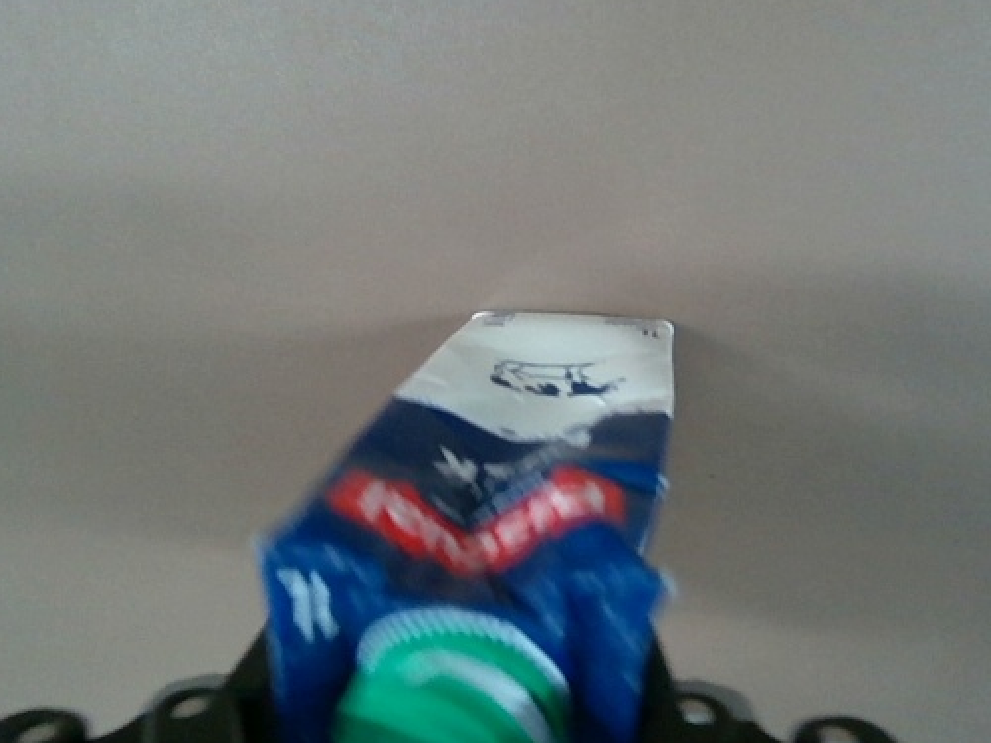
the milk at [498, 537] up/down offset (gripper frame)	3.3 cm up.
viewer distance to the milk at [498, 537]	13.0 cm.
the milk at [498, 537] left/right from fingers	0.7 cm right.
